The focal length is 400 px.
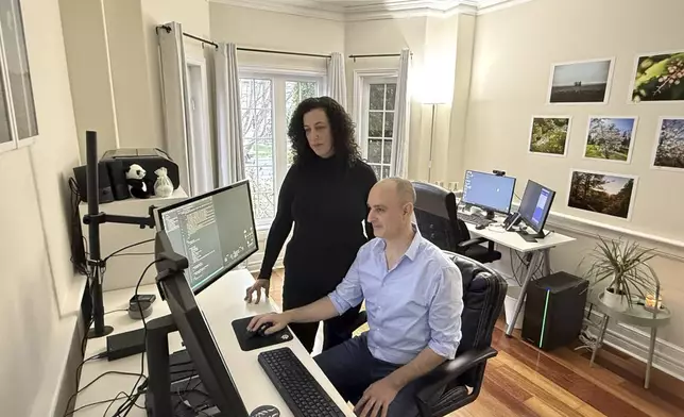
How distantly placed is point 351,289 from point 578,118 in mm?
2543

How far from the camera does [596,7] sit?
2.93 metres

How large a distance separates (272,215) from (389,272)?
304 centimetres

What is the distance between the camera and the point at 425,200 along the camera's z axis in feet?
10.2

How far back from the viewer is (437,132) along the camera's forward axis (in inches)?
163

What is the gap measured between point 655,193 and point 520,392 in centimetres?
160

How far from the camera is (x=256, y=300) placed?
1708 mm

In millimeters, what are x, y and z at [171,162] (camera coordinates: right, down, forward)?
(-901, -244, 2111)

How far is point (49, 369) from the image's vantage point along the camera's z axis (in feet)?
3.80

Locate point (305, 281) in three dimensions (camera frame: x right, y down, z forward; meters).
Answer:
(-0.16, 0.32, 1.76)

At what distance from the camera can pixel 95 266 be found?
4.49ft

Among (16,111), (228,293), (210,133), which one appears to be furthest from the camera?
(210,133)

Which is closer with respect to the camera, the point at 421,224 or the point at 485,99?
the point at 421,224

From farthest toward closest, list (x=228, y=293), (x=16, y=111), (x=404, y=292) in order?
(x=228, y=293)
(x=404, y=292)
(x=16, y=111)

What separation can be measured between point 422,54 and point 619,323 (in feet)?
9.45

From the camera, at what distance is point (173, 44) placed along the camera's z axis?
2.65m

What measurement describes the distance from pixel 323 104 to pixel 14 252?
1.18m

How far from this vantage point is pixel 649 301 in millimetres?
2623

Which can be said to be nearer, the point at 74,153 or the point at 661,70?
the point at 74,153

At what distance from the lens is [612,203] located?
2924 millimetres

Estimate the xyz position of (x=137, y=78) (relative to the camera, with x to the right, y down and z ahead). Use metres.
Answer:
(-1.21, -0.77, 2.37)

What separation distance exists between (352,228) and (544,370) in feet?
6.11
